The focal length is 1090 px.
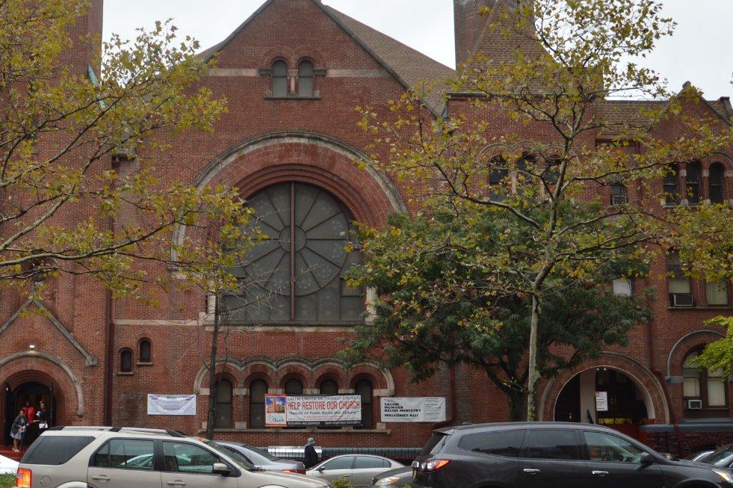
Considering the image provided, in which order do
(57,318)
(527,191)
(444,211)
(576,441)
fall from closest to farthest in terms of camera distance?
(576,441), (527,191), (444,211), (57,318)

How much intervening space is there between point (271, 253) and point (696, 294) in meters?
15.9

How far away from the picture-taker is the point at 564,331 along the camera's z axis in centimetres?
3358

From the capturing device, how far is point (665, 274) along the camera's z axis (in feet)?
94.9

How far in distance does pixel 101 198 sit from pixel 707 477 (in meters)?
11.5

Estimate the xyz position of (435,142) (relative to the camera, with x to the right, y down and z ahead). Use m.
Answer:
(1.34, -2.00, 21.55)

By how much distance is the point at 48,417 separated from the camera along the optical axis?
39693mm

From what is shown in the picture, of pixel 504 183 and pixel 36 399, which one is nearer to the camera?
pixel 504 183

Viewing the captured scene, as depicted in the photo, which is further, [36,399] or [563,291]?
[36,399]

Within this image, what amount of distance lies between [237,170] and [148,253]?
58.3ft

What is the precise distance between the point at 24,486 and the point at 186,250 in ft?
20.6

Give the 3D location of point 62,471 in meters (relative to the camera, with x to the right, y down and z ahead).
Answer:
(-4.35, 3.26, 15.24)

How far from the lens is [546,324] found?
3297 cm

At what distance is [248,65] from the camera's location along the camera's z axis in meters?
40.7

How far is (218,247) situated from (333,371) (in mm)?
19448

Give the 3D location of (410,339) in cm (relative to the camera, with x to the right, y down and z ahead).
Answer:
(135, 301, 3466)

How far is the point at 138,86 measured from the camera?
19459mm

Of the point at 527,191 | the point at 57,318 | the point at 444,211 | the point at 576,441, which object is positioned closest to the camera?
the point at 576,441

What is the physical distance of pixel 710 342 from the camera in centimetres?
4131

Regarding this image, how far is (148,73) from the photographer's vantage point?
1949 cm

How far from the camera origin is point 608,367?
135ft

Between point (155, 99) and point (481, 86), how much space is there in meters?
6.36

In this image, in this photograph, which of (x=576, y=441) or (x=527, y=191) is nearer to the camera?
(x=576, y=441)
